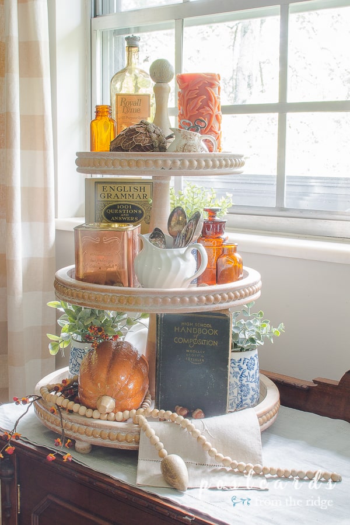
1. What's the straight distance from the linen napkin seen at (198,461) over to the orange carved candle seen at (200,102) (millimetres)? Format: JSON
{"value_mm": 691}
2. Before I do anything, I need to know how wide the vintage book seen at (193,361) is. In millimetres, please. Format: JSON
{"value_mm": 141}
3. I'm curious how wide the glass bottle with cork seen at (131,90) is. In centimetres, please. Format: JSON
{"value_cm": 8.7}
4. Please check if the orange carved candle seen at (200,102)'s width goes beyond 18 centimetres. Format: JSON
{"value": false}
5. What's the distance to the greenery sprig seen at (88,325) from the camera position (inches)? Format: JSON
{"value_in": 69.1}
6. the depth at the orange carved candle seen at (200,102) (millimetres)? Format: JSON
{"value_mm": 1671}
